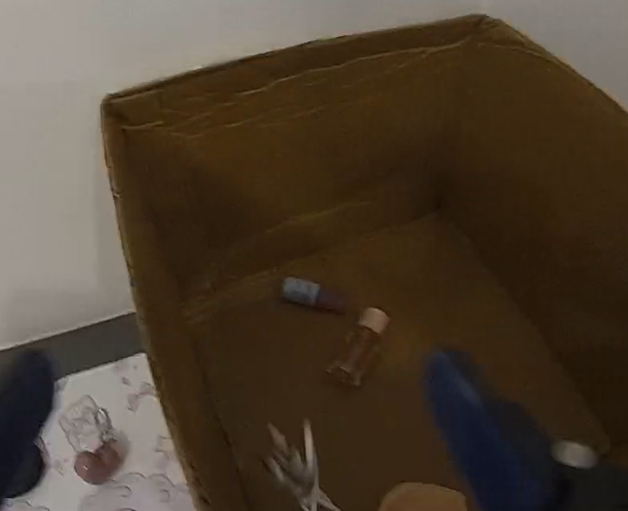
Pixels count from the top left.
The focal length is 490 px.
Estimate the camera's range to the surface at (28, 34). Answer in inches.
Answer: roughly 7.8in
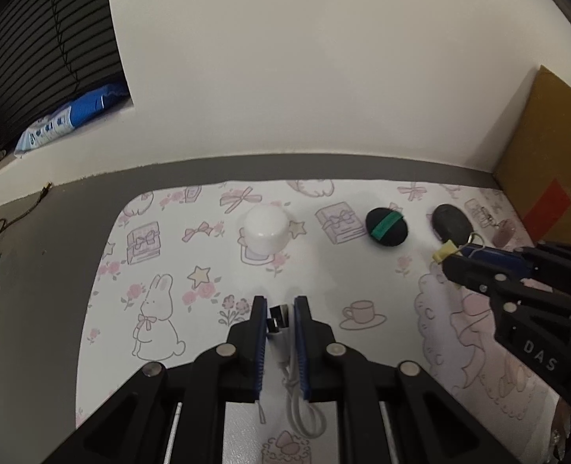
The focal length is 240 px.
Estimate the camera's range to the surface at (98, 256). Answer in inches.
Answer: roughly 7.3in
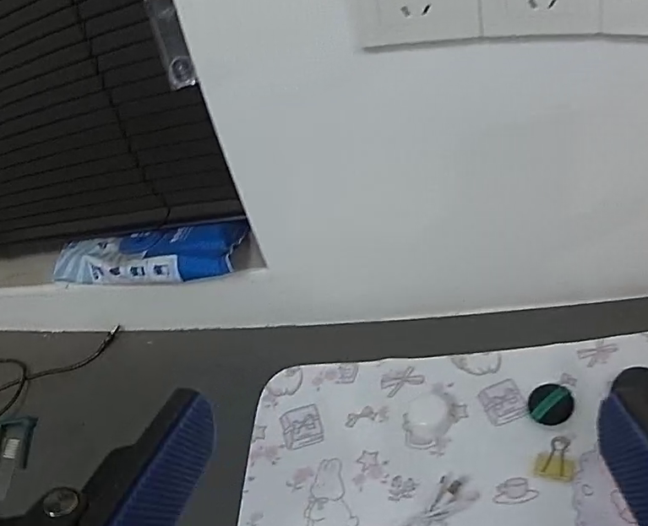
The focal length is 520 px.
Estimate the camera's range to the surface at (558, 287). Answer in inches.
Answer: roughly 18.3in
